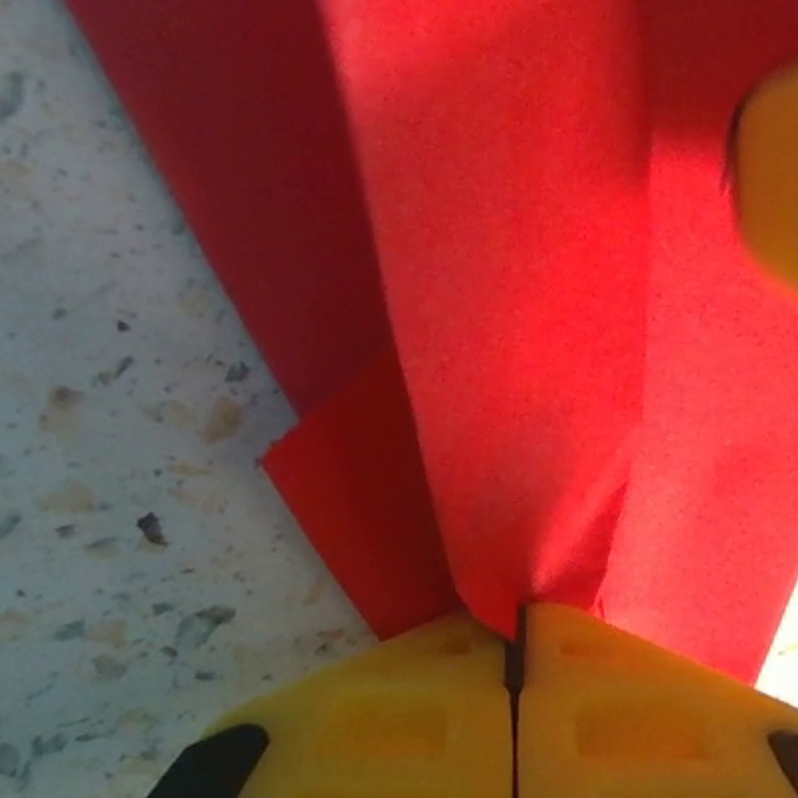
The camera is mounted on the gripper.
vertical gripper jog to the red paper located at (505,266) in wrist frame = up 1.9 in
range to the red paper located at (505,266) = 2.8 in
